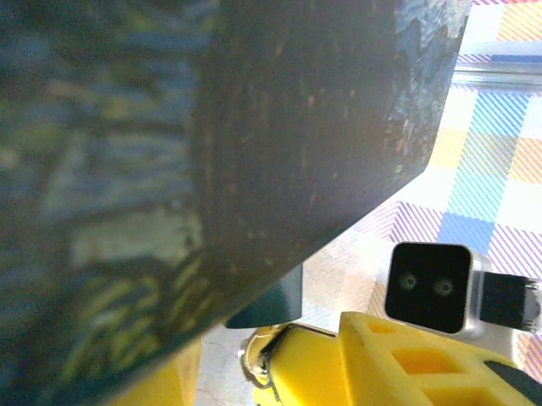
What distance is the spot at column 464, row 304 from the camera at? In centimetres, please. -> 14.8
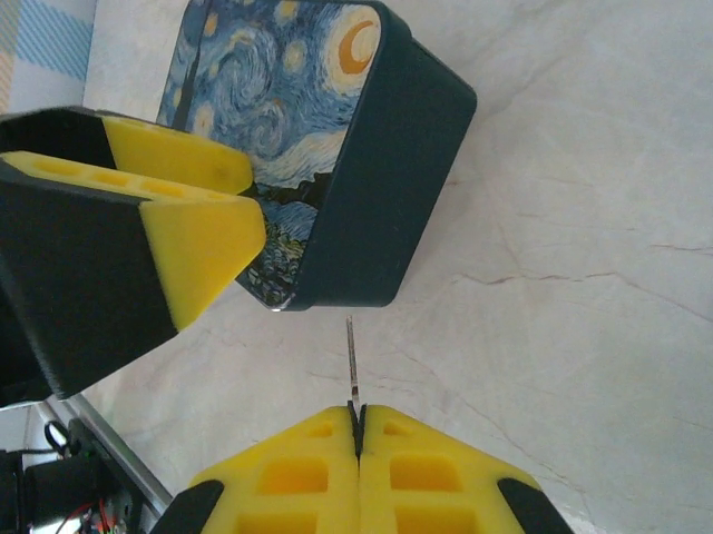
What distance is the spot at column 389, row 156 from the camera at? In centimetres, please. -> 18.2
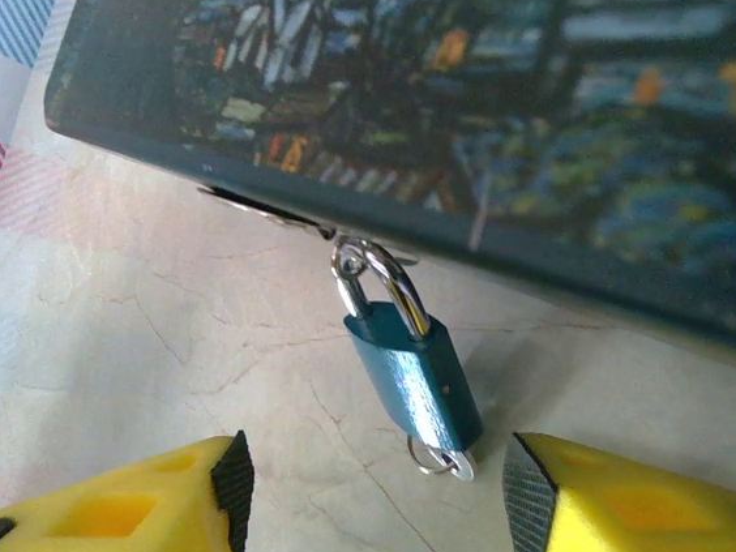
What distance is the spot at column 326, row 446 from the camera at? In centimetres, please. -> 13.8
